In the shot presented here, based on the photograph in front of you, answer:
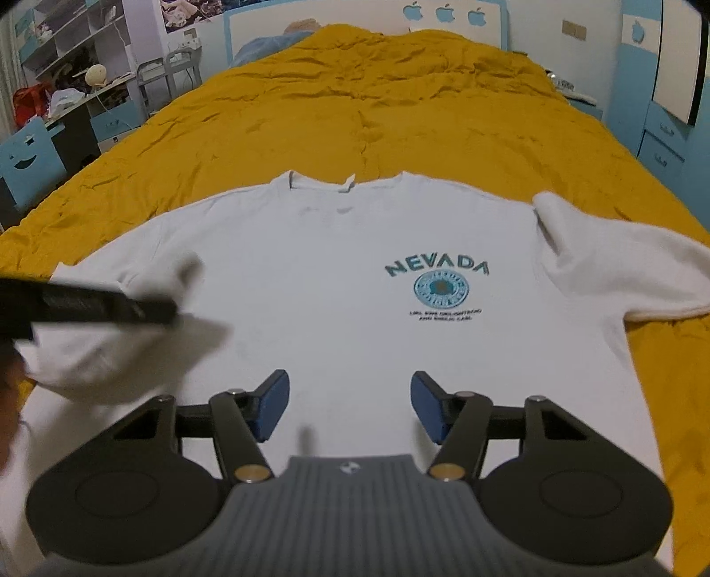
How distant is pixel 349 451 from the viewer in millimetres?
167

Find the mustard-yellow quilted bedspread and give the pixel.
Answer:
[377,97]

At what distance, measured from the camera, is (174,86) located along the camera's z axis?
1334 millimetres

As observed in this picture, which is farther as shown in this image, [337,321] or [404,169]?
[404,169]

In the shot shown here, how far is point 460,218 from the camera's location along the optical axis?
0.329 meters

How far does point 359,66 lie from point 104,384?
1.245m

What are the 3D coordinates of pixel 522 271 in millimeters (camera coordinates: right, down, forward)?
(152, -26, 266)

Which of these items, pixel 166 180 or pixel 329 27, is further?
pixel 329 27

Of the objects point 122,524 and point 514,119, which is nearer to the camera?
point 122,524

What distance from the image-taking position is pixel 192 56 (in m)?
1.282

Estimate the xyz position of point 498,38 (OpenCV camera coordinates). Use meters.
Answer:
(0.743, -1.310, 1.141)

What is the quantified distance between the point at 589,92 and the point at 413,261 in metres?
1.995

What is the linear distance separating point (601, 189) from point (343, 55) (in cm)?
108.1

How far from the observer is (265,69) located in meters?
0.957

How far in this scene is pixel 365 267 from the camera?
0.936 ft

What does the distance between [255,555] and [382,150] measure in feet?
1.668

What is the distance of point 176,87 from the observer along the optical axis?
1.354 m

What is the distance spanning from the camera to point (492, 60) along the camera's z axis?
3.053 ft
